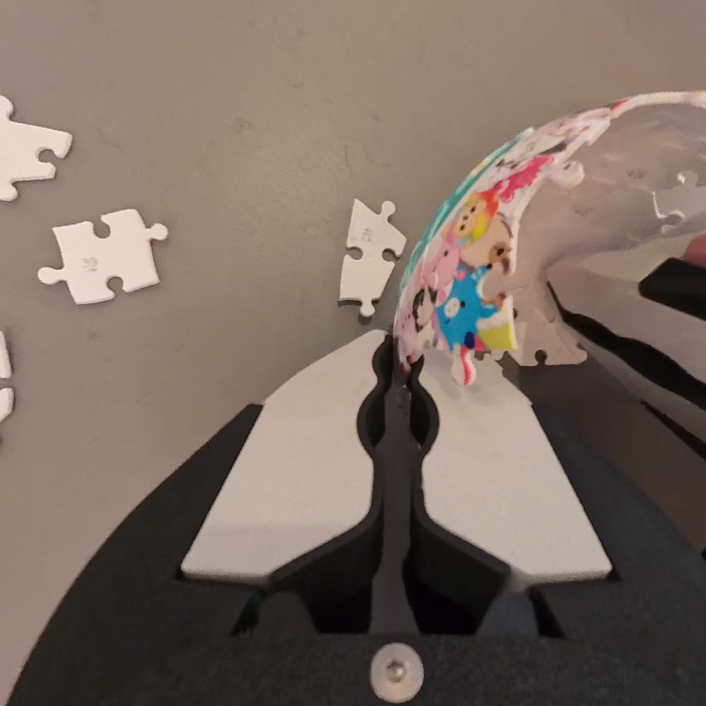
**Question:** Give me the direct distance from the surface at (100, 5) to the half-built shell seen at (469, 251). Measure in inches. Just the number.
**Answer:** 6.8

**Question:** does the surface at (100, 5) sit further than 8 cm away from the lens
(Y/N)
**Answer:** Y

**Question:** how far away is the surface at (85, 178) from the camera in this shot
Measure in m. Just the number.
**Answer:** 0.168

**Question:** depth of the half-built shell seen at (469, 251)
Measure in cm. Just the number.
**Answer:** 8.8

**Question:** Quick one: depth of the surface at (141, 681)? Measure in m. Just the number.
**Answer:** 0.050

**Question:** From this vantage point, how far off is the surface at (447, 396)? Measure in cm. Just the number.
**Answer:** 9.6

